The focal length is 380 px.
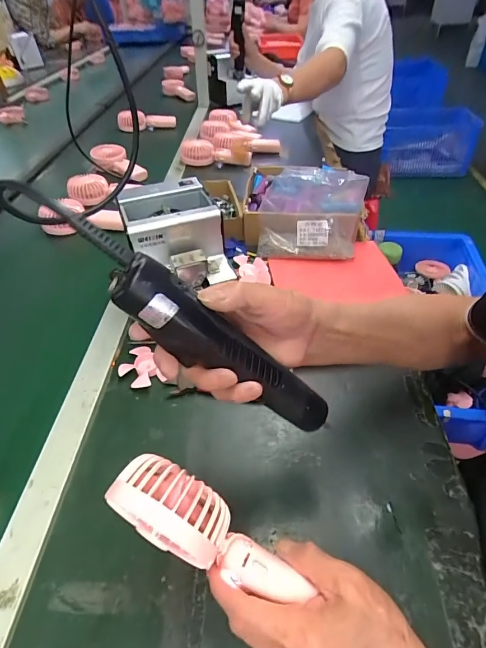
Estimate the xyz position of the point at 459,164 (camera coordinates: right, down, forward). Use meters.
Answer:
(1.249, -0.920, 2.184)

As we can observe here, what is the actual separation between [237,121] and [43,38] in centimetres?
175.9

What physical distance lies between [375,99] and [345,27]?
0.222m

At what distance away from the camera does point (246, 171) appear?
0.905 meters

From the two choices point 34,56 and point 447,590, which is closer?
point 447,590

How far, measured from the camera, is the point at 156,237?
0.482 metres

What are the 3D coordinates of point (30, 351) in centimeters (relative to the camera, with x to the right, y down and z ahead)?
(-37.5, 4.8, 66.8)

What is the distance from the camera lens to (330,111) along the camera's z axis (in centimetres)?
113.3

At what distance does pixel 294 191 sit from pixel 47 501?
591mm

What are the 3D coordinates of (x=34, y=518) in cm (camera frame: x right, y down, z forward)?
(-19.8, 18.5, 35.9)

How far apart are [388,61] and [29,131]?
110.4 centimetres

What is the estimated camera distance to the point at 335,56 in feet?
2.765

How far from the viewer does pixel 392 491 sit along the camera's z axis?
0.377m

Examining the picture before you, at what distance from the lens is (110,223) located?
0.725m

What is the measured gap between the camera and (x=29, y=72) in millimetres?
1742

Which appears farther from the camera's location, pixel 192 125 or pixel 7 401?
pixel 192 125

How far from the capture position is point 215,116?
1.049 meters

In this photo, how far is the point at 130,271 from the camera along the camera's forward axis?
235mm

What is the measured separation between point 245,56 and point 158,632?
4.513 feet

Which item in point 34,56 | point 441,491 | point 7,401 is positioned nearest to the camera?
point 441,491

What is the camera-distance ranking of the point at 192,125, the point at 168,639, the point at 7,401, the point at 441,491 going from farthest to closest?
1. the point at 192,125
2. the point at 7,401
3. the point at 441,491
4. the point at 168,639

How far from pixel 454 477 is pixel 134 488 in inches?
12.62

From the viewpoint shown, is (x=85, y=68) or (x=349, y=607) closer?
(x=349, y=607)
